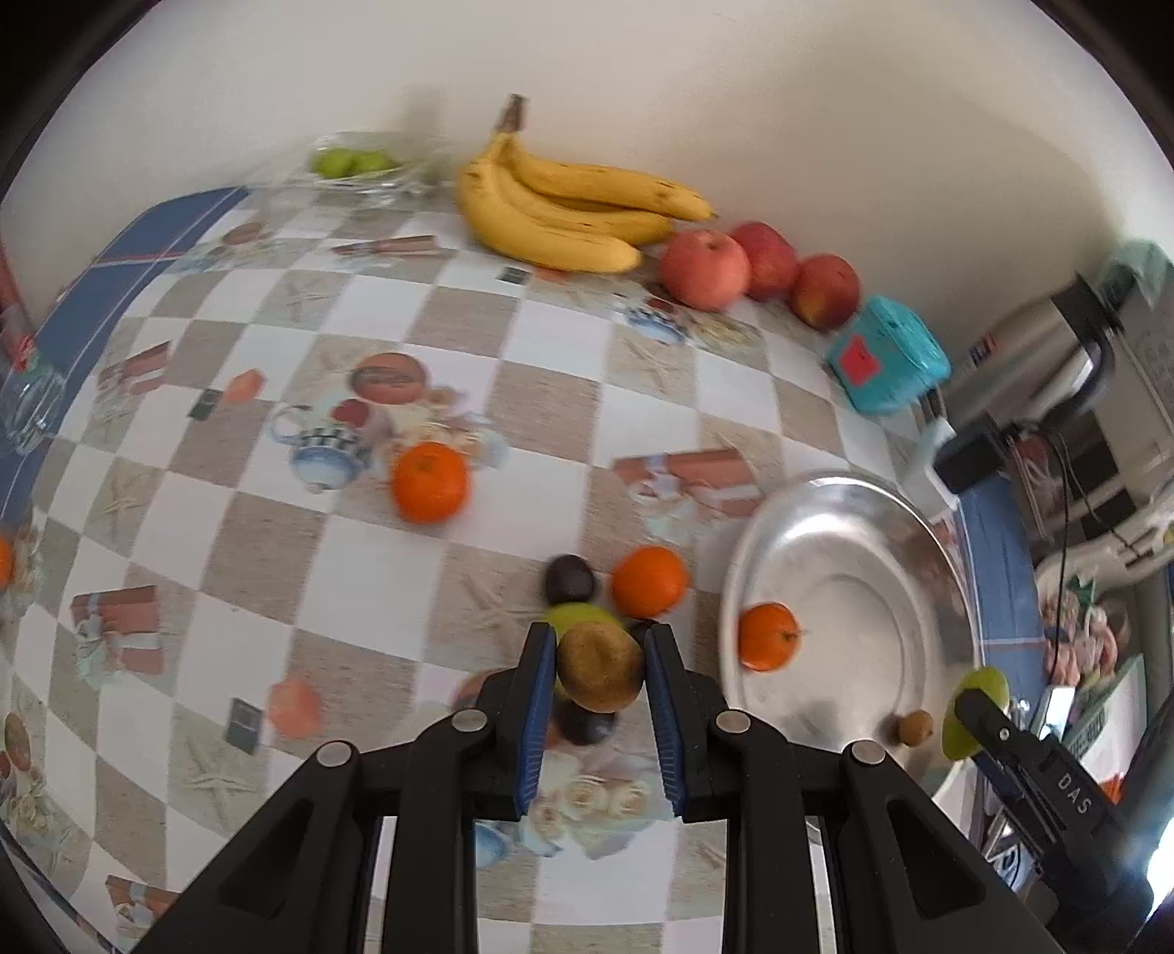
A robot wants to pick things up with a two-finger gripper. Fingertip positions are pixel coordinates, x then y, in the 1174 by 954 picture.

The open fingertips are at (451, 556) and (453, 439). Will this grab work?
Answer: Yes

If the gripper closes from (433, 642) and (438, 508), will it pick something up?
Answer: No

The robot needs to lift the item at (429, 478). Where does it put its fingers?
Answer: [[374, 506], [489, 482]]

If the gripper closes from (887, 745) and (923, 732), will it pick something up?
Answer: Yes

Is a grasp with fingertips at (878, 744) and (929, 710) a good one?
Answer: Yes

